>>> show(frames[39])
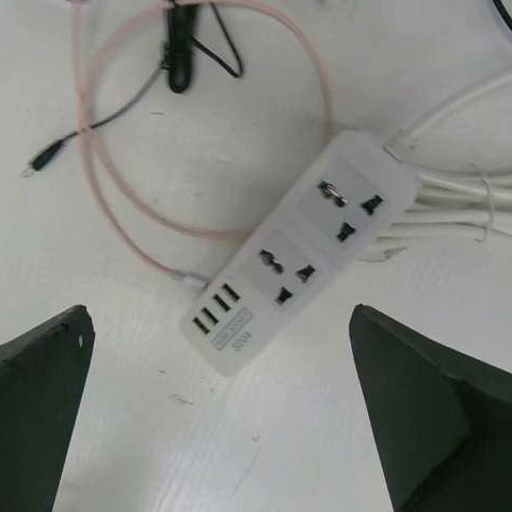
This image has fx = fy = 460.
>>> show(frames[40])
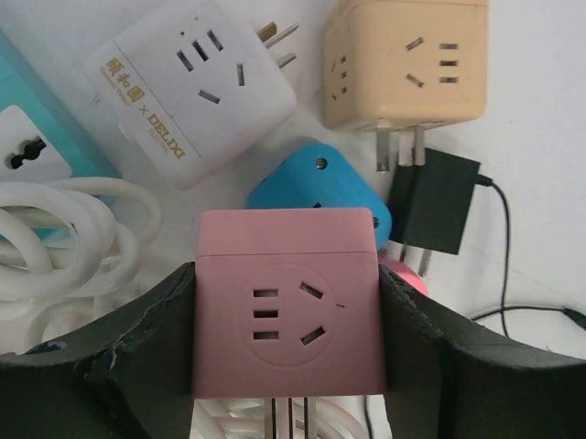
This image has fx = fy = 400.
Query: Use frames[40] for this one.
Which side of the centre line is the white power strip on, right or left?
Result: left
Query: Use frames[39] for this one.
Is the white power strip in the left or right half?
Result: right
